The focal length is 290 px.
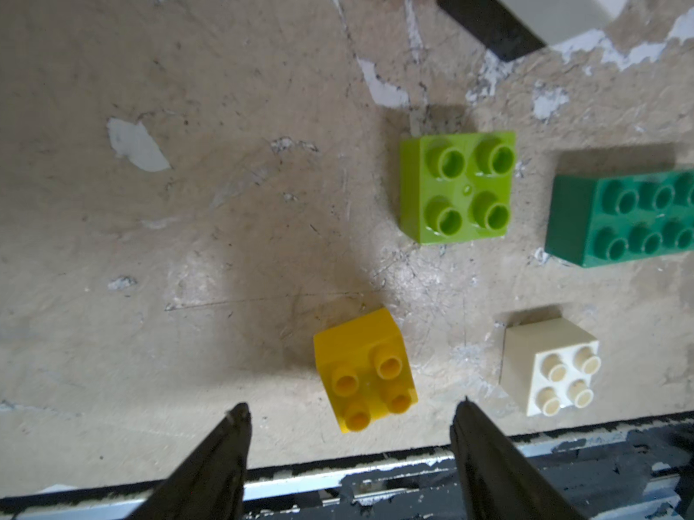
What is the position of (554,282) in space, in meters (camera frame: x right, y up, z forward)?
(0.097, -0.010, 0.132)

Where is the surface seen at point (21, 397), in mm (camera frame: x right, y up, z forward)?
(-114, -45, 108)

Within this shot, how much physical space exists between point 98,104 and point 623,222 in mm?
179

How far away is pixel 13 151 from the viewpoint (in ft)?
0.28

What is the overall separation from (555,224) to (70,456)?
21.1cm

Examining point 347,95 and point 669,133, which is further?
point 669,133

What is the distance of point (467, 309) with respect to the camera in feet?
0.42

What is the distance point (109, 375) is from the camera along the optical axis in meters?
0.11

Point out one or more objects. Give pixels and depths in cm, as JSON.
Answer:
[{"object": "worktop", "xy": [126, 271], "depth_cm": 10.0}, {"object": "small yellow studded plastic brick", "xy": [365, 370], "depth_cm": 10.5}]

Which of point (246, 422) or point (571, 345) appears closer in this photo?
point (246, 422)

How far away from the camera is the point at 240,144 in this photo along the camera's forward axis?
0.09 meters

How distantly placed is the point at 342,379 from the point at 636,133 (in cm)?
15.3

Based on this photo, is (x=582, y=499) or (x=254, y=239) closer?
(x=254, y=239)

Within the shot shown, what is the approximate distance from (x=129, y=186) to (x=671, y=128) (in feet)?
0.69

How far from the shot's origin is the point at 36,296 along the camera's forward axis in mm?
98

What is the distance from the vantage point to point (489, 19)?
0.08 m

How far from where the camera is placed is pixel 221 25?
0.08 m

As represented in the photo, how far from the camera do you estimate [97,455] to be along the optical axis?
0.392ft
